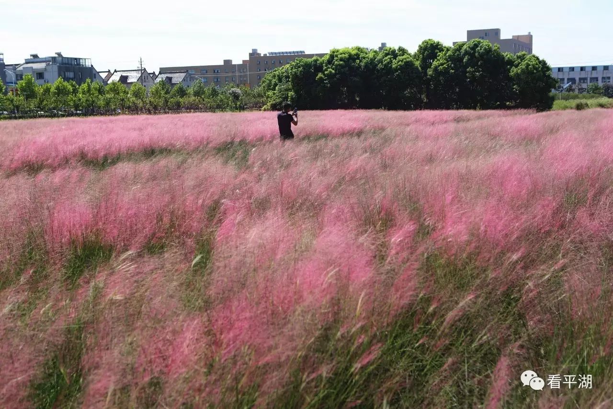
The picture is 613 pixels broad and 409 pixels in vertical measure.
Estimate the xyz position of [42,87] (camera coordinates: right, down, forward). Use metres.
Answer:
(-35.07, -15.61, 67.56)

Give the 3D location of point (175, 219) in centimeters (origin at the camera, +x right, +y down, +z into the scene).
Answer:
(-115, 13, 445)

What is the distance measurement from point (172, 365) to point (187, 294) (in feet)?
2.14

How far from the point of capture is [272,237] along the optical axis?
318 cm

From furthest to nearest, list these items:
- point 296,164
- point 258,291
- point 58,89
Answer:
point 58,89 > point 296,164 > point 258,291

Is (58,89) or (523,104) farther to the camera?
(58,89)

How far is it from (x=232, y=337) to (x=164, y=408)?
38 cm

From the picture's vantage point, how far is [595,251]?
3750 mm

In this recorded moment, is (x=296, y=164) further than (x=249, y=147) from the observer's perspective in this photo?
No

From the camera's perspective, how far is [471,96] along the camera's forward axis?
149 ft

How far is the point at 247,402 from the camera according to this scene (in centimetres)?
205

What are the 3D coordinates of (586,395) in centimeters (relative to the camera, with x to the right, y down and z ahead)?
(124, 84, 224)

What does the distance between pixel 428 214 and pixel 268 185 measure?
208 centimetres

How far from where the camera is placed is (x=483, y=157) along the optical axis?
24.0ft

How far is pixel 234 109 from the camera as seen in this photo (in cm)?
6225

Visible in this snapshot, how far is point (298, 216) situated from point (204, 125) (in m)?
13.7

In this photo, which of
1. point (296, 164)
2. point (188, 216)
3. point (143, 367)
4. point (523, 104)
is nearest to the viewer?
point (143, 367)

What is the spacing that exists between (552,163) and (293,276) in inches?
194

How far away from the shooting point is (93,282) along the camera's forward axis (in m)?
2.87

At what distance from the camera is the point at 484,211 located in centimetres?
391

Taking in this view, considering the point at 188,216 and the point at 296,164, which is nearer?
the point at 188,216

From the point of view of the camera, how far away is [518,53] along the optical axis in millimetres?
45844

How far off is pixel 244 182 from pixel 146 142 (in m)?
6.91
